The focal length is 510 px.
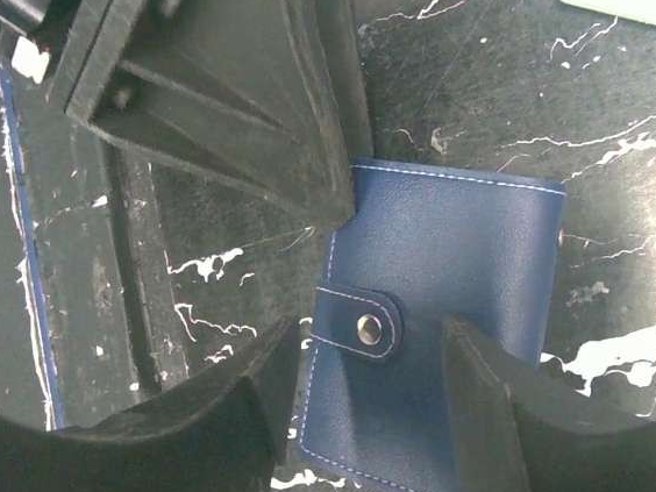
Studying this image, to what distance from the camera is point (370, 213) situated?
0.534 feet

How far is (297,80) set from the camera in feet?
0.430

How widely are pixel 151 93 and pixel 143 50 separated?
0.059ft

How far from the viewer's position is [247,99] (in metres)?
0.137

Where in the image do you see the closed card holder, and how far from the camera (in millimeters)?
[451,268], 150 millimeters

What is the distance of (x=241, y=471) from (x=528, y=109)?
0.461 ft

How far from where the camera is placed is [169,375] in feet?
0.814

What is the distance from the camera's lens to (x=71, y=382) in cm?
28.1

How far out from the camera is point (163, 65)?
126 millimetres

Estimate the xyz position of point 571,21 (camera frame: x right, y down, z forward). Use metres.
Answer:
(0.078, -0.072, 0.157)

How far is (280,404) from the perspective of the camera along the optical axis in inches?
4.65

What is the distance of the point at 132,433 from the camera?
6.6 cm

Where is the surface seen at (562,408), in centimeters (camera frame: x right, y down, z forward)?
(3.5, 2.4, 7.1)

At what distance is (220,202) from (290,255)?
0.043m

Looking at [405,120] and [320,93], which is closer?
[320,93]

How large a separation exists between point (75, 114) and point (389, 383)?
114 millimetres

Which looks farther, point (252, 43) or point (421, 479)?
point (421, 479)

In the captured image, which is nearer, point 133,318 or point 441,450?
point 441,450
